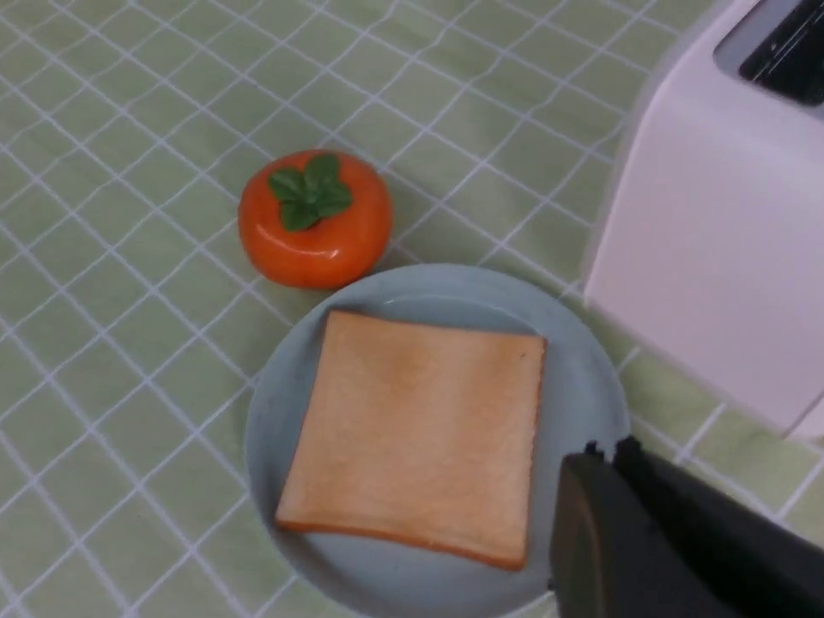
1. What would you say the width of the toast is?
The toast has a width of 11.3 cm.
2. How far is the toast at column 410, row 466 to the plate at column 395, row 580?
In the real scene, the toast at column 410, row 466 and the plate at column 395, row 580 are separated by 5.4 cm, point to point.
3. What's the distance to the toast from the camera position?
The depth of the toast is 37.1 cm.
